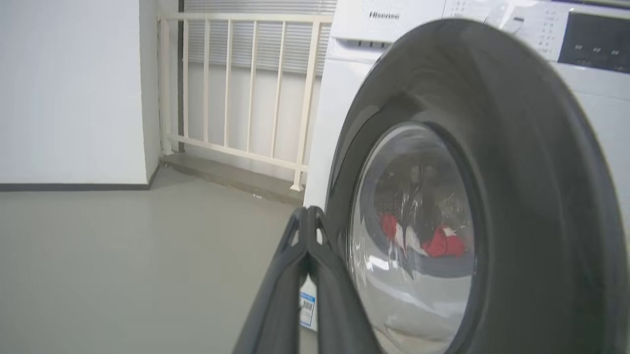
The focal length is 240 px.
### What's the depth of the spot at pixel [236, 153] in this frame? Tell me briefly.
Around 4.4 ft.

### Which has the lower depth value, the spot at pixel [195, 130] or the spot at pixel [239, 308]? Answer in a sentence.
The spot at pixel [239, 308] sits closer.

### Give the 3D distance separating the spot at pixel [213, 63] and the spot at pixel [195, 130]. Tell me briefly.
Around 1.3 ft.

### Say which is more distant from the camera: the spot at pixel [300, 87] or the spot at pixel [153, 304]. Answer in a sentence.
That would be the spot at pixel [300, 87].

### How far does the spot at pixel [222, 132] lie from the point of view of this shot? Tell me briefly.
Estimated at 4.4 ft.

### What's the z-distance of the spot at pixel [213, 63] from the camera? Answer in a sentence.
The spot at pixel [213, 63] sits about 4.0 ft away.

